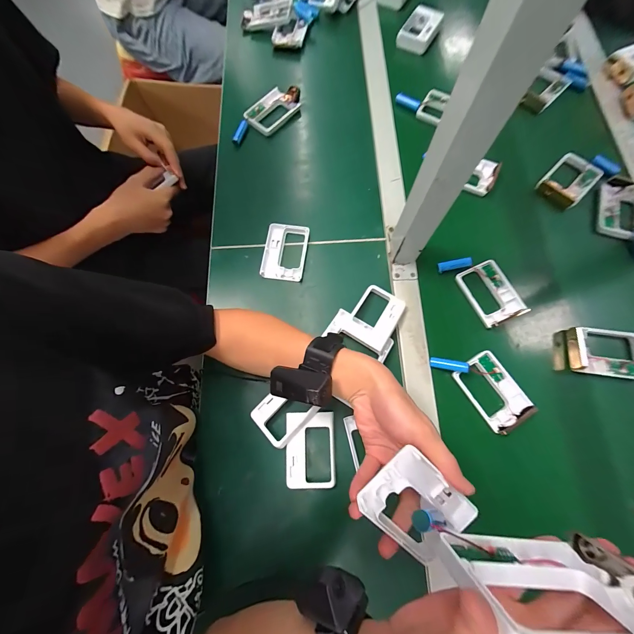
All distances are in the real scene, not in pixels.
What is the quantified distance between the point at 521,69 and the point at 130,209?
566mm

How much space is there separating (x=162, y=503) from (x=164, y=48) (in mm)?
1313

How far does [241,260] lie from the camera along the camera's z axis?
0.484 metres

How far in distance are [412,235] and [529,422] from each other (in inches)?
12.92

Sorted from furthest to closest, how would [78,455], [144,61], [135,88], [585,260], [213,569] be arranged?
1. [135,88]
2. [144,61]
3. [585,260]
4. [213,569]
5. [78,455]

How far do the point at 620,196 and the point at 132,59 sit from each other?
1.564m

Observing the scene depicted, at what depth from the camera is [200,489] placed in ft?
1.225

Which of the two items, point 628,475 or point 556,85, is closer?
point 628,475

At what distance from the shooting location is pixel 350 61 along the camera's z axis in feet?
1.972

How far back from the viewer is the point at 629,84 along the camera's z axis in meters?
0.551

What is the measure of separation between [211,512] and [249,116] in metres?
0.674

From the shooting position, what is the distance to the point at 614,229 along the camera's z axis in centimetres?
47.2

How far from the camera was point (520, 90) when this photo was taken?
8.03 inches

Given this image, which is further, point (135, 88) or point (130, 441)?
point (135, 88)

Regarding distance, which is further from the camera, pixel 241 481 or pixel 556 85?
pixel 556 85

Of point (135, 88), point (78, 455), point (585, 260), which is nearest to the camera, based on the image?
point (78, 455)

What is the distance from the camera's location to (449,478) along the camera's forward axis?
0.231 m

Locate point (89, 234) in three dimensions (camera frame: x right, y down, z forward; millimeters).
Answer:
(-403, -146, 503)

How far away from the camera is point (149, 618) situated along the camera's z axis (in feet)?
0.794

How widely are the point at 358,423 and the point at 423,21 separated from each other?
845 millimetres

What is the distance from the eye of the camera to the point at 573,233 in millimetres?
494

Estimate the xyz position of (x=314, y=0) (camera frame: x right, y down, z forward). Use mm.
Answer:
(-5, -710, 638)

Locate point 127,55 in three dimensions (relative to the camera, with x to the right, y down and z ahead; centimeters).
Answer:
(-71.7, -99.0, 107.5)
